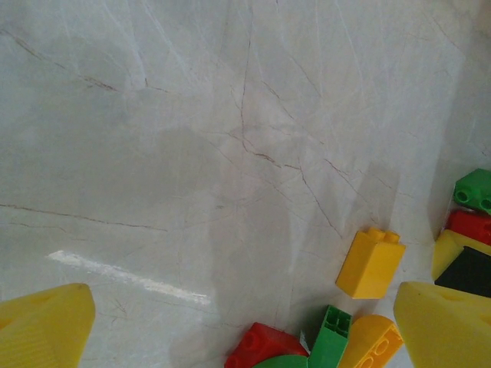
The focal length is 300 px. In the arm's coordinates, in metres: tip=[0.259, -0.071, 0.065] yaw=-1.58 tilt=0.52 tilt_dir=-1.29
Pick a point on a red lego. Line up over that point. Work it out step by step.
Red lego: at (263, 343)
Spot straight below the gripper: (189, 235)
Error right in the picture ≈ 0.033 m
Error up in the picture ≈ -0.067 m
Picture right, in the arm's axes = (cos(yaw), sin(yaw)) = (cos(-1.58), sin(-1.58)) = (-0.009, -1.000)
Picture up, in the arm's axes = (-sin(yaw), cos(yaw)) = (1.000, -0.009)
Move = error right × picture right + error up × picture up = 0.033 × (-0.009, -1.000) + (-0.067) × (1.000, -0.009) = (-0.067, -0.032) m
Target = tip + move = (0.259, -0.071) + (-0.067, -0.032) = (0.192, -0.103) m
Length of the move = √((-0.067)² + (-0.032)²) = 0.074 m
Lined up already (within 0.02 m)? 0.074 ≥ 0.02, so no
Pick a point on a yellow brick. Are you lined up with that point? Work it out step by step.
Yellow brick: at (376, 253)
Spot straight below the gripper: (189, 235)
Error right in the picture ≈ 0.106 m
Error up in the picture ≈ -0.031 m
Picture right, in the arm's axes = (cos(yaw), sin(yaw)) = (cos(-1.58), sin(-1.58)) = (-0.009, -1.000)
Picture up, in the arm's axes = (-sin(yaw), cos(yaw)) = (1.000, -0.009)
Move = error right × picture right + error up × picture up = 0.106 × (-0.009, -1.000) + (-0.031) × (1.000, -0.009) = (-0.032, -0.106) m
Target = tip + move = (0.259, -0.071) + (-0.032, -0.106) = (0.227, -0.177) m
Length of the move = √((-0.032)² + (-0.106)²) = 0.111 m
Lined up (within 0.02 m)? 0.111 ≥ 0.02, so no
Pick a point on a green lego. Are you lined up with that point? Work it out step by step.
Green lego: at (472, 188)
Spot straight below the gripper: (189, 235)
Error right in the picture ≈ 0.202 m
Error up in the picture ≈ -0.006 m, ignoring height (the point only appears above the landing spot because of the viewpoint)
Picture right, in the arm's axes = (cos(yaw), sin(yaw)) = (cos(-1.58), sin(-1.58)) = (-0.009, -1.000)
Picture up, in the arm's axes = (-sin(yaw), cos(yaw)) = (1.000, -0.009)
Move = error right × picture right + error up × picture up = 0.202 × (-0.009, -1.000) + (-0.006) × (1.000, -0.009) = (-0.008, -0.202) m
Target = tip + move = (0.259, -0.071) + (-0.008, -0.202) = (0.251, -0.273) m
Length of the move = √((-0.008)² + (-0.202)²) = 0.202 m
Lined up (within 0.02 m)? 0.202 ≥ 0.02, so no
